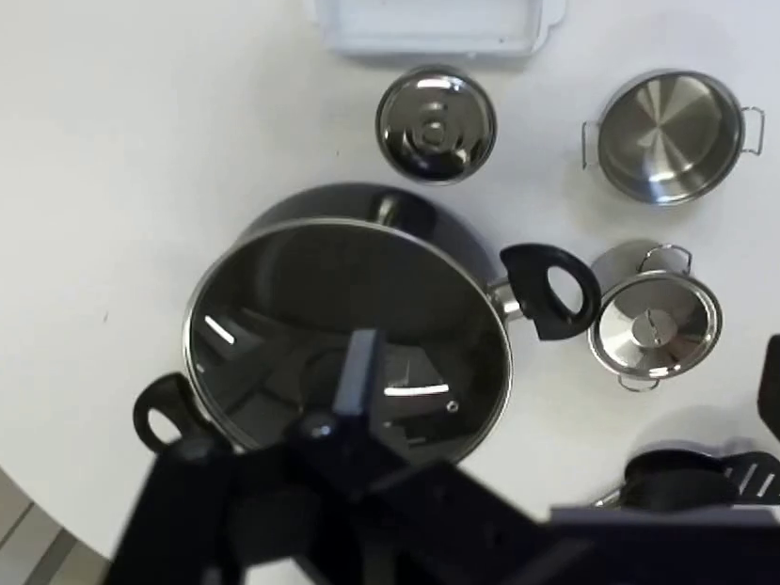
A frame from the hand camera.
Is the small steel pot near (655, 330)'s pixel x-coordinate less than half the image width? No
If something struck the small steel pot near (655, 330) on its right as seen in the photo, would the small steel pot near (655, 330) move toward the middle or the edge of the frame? The middle
